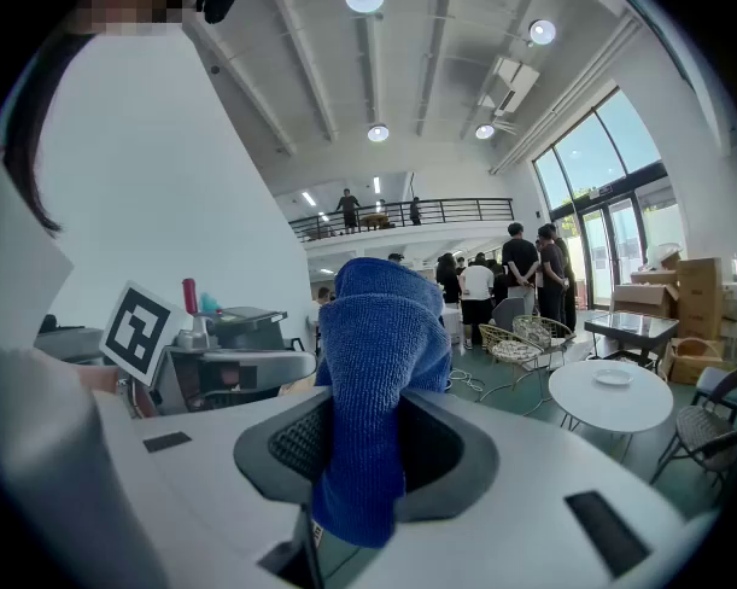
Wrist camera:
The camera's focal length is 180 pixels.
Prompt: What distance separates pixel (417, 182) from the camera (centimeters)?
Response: 534.0 cm

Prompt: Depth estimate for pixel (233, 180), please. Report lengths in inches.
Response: 56.2 in

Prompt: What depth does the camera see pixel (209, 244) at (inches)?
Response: 45.2 in

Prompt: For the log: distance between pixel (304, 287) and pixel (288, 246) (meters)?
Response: 0.821 m

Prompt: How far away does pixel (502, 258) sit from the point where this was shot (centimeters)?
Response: 217.0 cm

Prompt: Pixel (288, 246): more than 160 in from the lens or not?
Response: no

